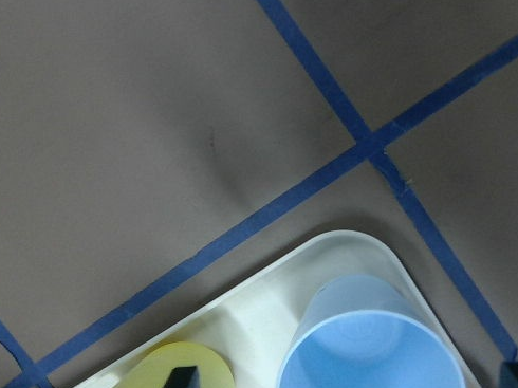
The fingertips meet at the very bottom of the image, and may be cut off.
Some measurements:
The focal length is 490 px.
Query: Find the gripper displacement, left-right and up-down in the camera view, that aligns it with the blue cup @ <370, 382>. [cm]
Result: 2.0 to the right and 5.0 down
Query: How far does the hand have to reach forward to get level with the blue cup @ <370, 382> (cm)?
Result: 9.4
